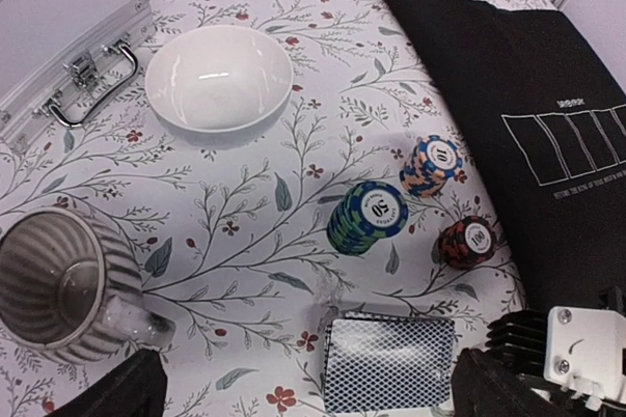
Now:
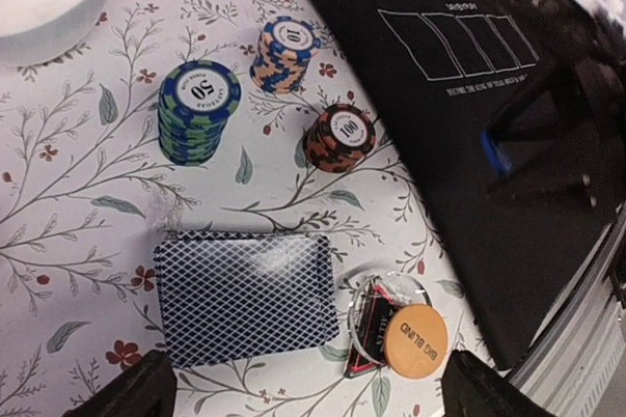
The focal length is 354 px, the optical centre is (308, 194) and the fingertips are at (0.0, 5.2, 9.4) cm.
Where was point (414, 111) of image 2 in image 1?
[526, 216]
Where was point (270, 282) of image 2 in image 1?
[407, 355]
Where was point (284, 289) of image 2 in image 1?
[417, 362]
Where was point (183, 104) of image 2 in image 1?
[366, 219]
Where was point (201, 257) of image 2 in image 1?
[361, 333]
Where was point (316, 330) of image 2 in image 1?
[434, 394]
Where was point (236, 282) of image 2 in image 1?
[383, 353]
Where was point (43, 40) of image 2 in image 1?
[237, 138]
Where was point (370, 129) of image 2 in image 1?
[493, 237]
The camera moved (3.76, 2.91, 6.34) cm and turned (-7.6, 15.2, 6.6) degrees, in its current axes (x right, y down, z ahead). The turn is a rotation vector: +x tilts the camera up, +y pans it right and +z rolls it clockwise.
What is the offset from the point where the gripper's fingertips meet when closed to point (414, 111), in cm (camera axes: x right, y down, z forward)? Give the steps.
In image 1: (526, 216)
Lens distortion: too large to triangulate
Estimated depth ≈ 29.0 cm
Right of the camera ≈ 9.1 cm
Down from the camera ≈ -7.1 cm
From the fingertips = (right, down, depth) - fingertips = (9.1, -7.1, 29.0) - (0.0, 5.2, 9.4) = (9.1, -12.3, 19.6) cm
Would the fingertips close on that exact spot? no
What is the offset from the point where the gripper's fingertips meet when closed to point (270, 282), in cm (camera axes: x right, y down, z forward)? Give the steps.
In image 1: (407, 355)
Lens distortion: too large to triangulate
Estimated depth ≈ 18.4 cm
Right of the camera = (x - centre x) * depth / focal length = (270 - 308) * 18.4 / 354 = -2.0 cm
Down from the camera = (y - centre y) * depth / focal length = (282 - 194) * 18.4 / 354 = 4.6 cm
From the fingertips = (right, down, depth) - fingertips = (-2.0, 4.6, 18.4) - (0.0, 5.2, 9.4) = (-2.0, -0.6, 9.0) cm
Would the fingertips close on that exact spot? no
